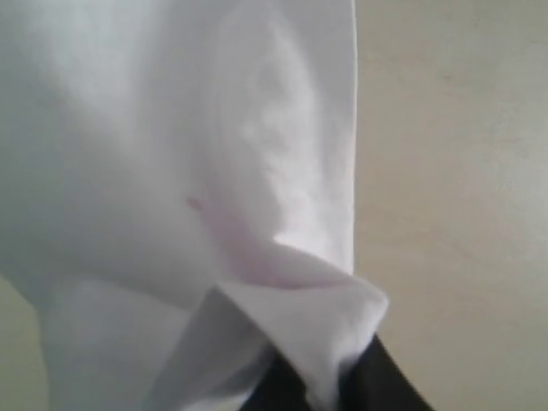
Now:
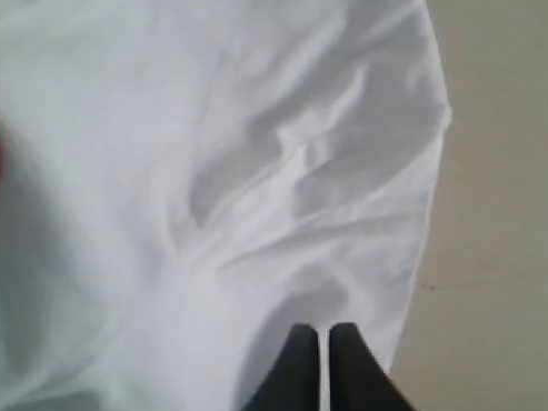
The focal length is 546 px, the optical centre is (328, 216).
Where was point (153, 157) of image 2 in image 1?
out of view
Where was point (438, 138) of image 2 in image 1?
out of view
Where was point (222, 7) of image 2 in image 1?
out of view
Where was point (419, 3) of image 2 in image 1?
out of view
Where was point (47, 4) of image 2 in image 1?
out of view
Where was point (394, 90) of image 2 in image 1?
out of view
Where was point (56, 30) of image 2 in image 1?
out of view
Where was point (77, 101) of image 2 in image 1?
out of view
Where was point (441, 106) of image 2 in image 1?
out of view
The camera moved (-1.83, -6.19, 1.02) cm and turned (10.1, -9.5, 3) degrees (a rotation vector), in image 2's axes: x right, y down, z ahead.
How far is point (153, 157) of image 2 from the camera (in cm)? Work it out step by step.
Same point in image 1: out of view, so can't triangulate
Depth ≈ 19.4 cm
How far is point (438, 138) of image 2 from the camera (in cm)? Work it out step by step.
Same point in image 1: out of view, so can't triangulate
Depth ≈ 22.1 cm
